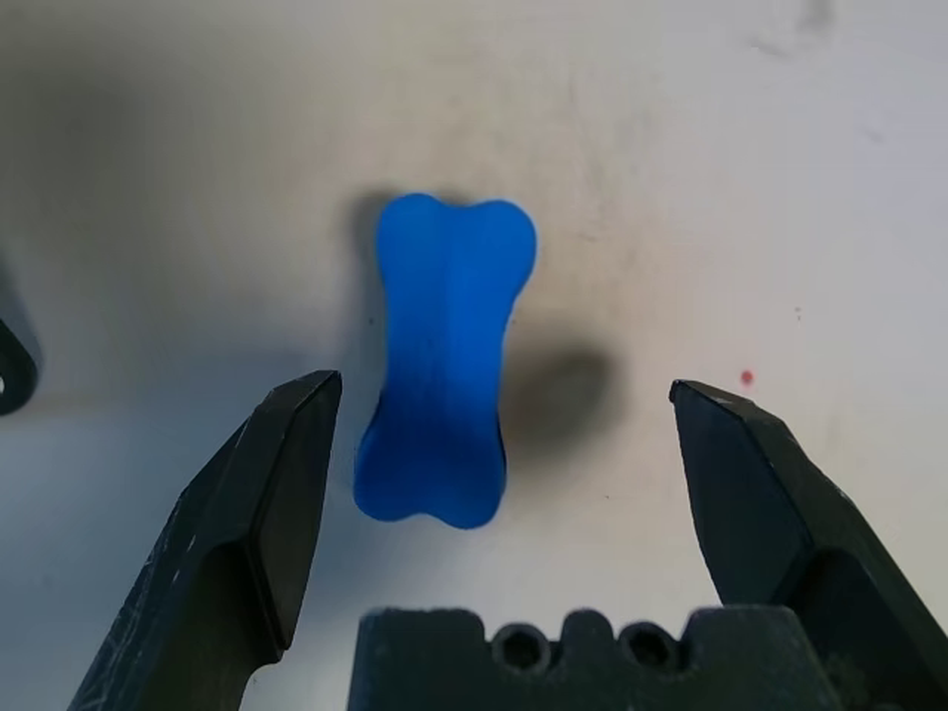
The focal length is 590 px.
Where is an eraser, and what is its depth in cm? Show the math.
Position in the image: (440, 365)
Edge pixels: (412, 516), (455, 203)
Size in the image = √((455 - 412)² + (516 - 203)²) = 316 px
Physical size ≈ 6.4 cm
Depth = focal length × physical size / size in the image = 590 × 6.4 / 316 = 11.9 cm
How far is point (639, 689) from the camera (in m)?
0.056
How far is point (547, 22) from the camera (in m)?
0.126
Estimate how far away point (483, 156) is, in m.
0.128
